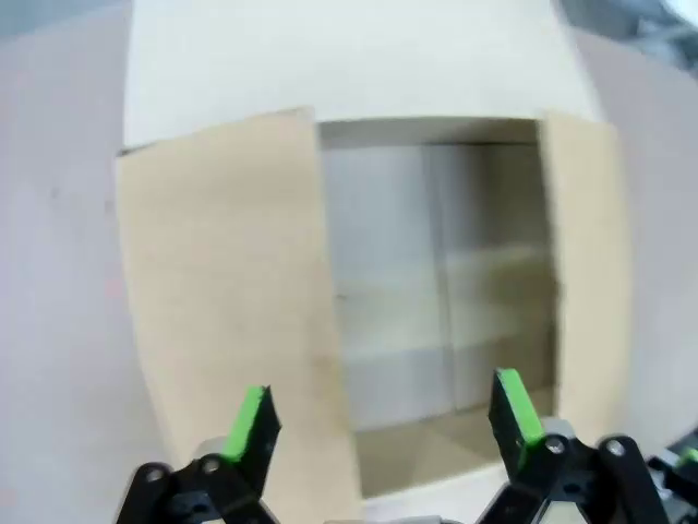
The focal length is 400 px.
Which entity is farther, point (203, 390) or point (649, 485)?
point (203, 390)

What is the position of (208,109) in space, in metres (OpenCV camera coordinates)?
(-0.083, -0.101, 0.226)

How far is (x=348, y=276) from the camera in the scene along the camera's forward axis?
35.7 cm

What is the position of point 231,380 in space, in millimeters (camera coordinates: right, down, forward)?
(-61, 62, 212)

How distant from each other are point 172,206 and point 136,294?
0.054m

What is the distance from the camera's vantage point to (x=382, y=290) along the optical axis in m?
0.370

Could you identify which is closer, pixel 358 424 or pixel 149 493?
pixel 149 493

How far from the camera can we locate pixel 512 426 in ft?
0.365

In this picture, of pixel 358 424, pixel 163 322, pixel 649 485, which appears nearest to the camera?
pixel 649 485

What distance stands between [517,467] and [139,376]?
0.300 m

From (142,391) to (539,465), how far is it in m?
0.312

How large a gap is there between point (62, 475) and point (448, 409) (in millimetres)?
405

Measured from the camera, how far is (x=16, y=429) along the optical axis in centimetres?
25.7

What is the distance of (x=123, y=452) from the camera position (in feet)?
0.953

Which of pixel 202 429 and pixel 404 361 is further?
pixel 404 361

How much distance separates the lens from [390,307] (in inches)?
14.70

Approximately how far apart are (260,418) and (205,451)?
0.024m

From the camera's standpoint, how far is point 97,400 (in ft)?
0.924

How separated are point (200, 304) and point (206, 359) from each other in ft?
0.105

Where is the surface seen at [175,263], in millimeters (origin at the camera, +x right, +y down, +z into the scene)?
(-91, -4, 207)

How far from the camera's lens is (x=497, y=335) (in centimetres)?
41.3

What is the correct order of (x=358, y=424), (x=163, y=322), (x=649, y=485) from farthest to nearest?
1. (x=358, y=424)
2. (x=163, y=322)
3. (x=649, y=485)

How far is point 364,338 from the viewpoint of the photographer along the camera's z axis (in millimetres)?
366
